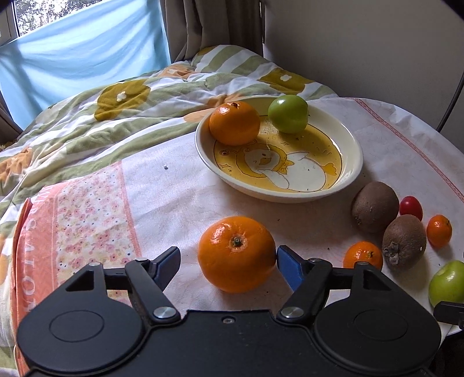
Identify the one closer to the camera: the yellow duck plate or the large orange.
The large orange.
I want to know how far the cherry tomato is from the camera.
About 179 mm.
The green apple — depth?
About 249 mm.
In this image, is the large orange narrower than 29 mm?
No.
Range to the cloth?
About 223 mm.
